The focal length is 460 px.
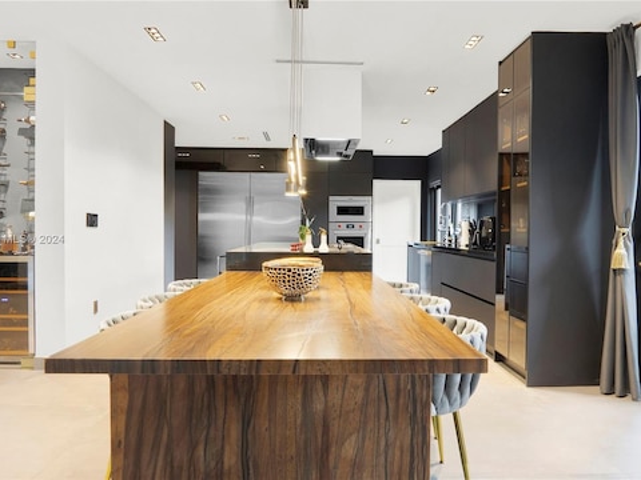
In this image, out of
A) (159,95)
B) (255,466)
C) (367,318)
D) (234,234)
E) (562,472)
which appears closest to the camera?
(255,466)

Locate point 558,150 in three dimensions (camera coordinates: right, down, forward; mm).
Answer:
(1665, -630, 3231)

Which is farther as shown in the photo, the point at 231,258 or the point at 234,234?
the point at 234,234

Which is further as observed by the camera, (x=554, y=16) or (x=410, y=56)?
(x=410, y=56)

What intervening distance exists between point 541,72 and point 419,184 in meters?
5.00

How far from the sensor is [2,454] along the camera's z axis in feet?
7.48

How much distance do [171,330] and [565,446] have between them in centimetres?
214

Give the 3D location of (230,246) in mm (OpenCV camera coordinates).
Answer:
(-1491, 99, 7636)

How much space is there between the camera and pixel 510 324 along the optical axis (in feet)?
11.8

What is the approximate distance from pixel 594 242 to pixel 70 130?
4014 mm

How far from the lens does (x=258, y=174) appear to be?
25.1ft

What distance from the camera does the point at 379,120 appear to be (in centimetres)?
568

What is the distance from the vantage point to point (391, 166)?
8.19 m

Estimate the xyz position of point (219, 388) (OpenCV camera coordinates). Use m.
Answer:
(-0.28, 0.41, 1.28)

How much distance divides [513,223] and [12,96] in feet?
13.7

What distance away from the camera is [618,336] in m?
3.04

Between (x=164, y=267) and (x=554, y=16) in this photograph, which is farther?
(x=164, y=267)

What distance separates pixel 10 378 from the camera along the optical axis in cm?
348

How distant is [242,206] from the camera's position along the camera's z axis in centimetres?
763

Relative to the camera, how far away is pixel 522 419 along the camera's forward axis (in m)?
2.72

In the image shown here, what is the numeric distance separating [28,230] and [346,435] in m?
3.52

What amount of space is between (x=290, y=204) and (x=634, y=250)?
17.1 feet

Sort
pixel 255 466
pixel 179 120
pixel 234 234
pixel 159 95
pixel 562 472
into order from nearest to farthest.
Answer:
pixel 255 466
pixel 562 472
pixel 159 95
pixel 179 120
pixel 234 234
